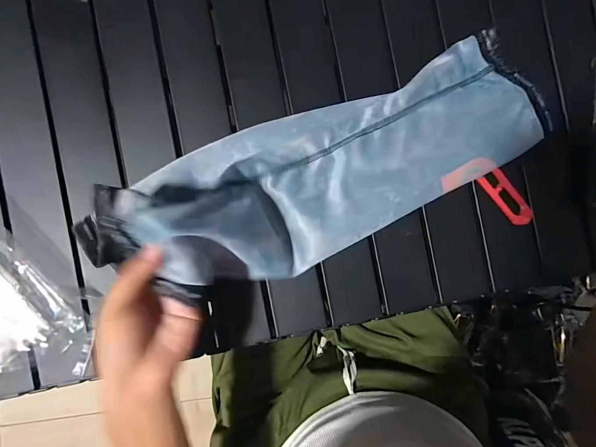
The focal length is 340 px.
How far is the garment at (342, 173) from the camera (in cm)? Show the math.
Edges: (94, 266), (536, 89)
Actual size ≈ 43.9 cm
Size in the image = √((536 - 94)² + (266 - 89)²) = 476 px
Depth = focal length · actual size / size in the image = 340 · 43.9 / 476 = 31.4 cm
